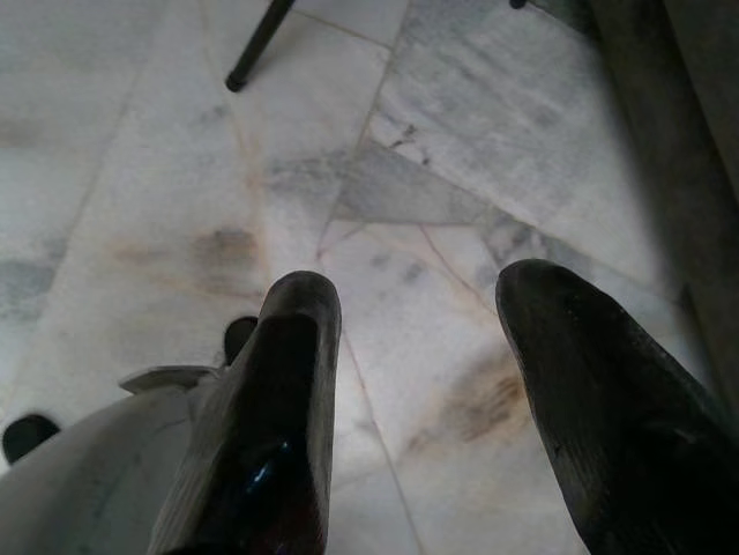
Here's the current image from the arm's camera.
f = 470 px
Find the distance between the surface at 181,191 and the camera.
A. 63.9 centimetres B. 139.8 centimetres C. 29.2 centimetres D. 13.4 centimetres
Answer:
A. 63.9 centimetres
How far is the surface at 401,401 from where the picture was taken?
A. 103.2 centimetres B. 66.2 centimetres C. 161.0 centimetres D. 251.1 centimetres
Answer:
B. 66.2 centimetres
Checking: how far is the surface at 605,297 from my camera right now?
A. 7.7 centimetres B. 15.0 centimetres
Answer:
A. 7.7 centimetres
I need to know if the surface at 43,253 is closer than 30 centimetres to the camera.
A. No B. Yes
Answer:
A. No
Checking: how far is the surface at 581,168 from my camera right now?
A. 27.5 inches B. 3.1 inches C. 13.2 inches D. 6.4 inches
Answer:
A. 27.5 inches
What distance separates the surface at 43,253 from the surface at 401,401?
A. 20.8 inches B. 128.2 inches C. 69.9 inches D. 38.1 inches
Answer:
A. 20.8 inches
